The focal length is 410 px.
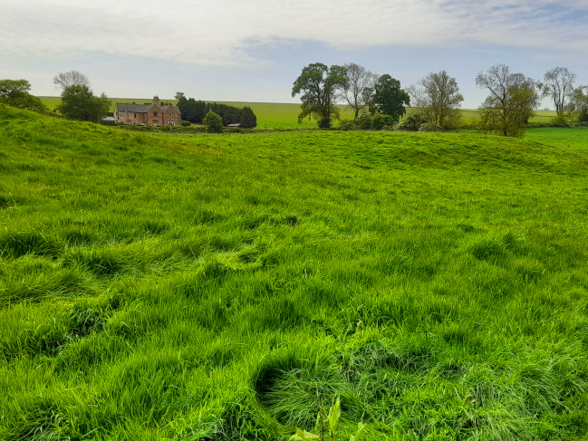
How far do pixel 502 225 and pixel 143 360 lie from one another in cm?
966

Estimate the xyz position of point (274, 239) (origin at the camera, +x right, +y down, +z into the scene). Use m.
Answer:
(-0.37, 0.40, 8.27)

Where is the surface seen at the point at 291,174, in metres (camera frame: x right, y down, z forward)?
(-0.05, -1.99, 18.28)

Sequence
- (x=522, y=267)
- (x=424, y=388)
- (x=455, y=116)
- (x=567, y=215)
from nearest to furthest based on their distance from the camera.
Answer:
(x=424, y=388), (x=522, y=267), (x=567, y=215), (x=455, y=116)

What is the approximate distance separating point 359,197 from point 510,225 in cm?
538

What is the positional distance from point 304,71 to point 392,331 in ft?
227

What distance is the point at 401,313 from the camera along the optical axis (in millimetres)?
4859

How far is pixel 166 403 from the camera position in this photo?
326cm

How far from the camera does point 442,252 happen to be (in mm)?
7329

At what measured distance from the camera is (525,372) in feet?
12.8

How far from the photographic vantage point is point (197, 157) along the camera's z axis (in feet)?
60.2

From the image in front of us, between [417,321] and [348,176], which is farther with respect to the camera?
[348,176]

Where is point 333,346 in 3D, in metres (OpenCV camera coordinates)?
(0.42, 1.30, 4.10)

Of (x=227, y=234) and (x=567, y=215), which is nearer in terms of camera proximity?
(x=227, y=234)

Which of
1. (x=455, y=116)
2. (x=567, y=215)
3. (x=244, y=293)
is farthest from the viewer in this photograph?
(x=455, y=116)

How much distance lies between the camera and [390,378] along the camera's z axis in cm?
377

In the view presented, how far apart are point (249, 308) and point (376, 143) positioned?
33.6 meters

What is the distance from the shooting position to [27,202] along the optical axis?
9595 millimetres

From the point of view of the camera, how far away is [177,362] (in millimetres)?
3772

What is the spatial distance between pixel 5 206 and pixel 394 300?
857 centimetres

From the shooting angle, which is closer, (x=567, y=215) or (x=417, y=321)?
(x=417, y=321)

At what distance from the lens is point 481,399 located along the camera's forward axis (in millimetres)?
3470

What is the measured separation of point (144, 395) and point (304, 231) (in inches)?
237
